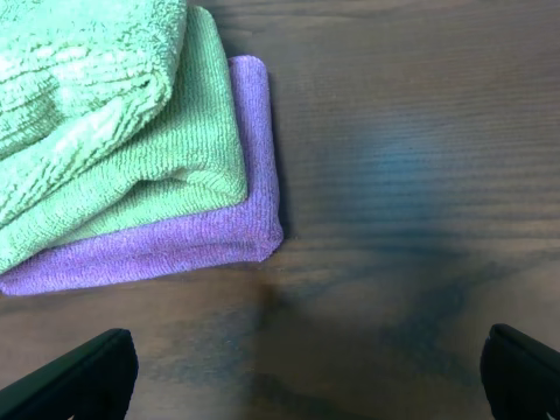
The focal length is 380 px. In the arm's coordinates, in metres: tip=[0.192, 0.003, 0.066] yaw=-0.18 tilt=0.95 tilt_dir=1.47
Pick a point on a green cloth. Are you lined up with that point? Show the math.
Green cloth: at (170, 174)
Going straight down, the gripper lands at: (318, 372)
Offset right in the picture ≈ -0.053 m
Offset up in the picture ≈ 0.067 m
Picture right, in the arm's axes = (cos(yaw), sin(yaw)) = (cos(-0.18), sin(-0.18)) = (0.984, -0.179)
Picture up, in the arm's axes = (-sin(yaw), cos(yaw)) = (0.179, 0.984)
Move = offset right · picture right + offset up · picture up = -0.053 · (0.984, -0.179) + 0.067 · (0.179, 0.984) = (-0.040, 0.075) m
Goal = tip + move = (0.192, 0.003) + (-0.040, 0.075) = (0.152, 0.078) m
Distance to move = √((-0.040)² + 0.075²) = 0.085 m
Lined up (within 0.02 m)? 0.085 ≥ 0.02, so no
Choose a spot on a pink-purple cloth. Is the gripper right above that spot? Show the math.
Pink-purple cloth: at (232, 233)
Going straight down, the gripper lands at: (318, 372)
Offset right in the picture ≈ -0.037 m
Offset up in the picture ≈ 0.055 m
Picture right, in the arm's axes = (cos(yaw), sin(yaw)) = (cos(-0.18), sin(-0.18)) = (0.984, -0.179)
Picture up, in the arm's axes = (-sin(yaw), cos(yaw)) = (0.179, 0.984)
Move = offset right · picture right + offset up · picture up = -0.037 · (0.984, -0.179) + 0.055 · (0.179, 0.984) = (-0.027, 0.061) m
Goal = tip + move = (0.192, 0.003) + (-0.027, 0.061) = (0.165, 0.064) m
Distance to move = √((-0.027)² + 0.061²) = 0.067 m
Lined up (within 0.02 m)? 0.067 ≥ 0.02, so no
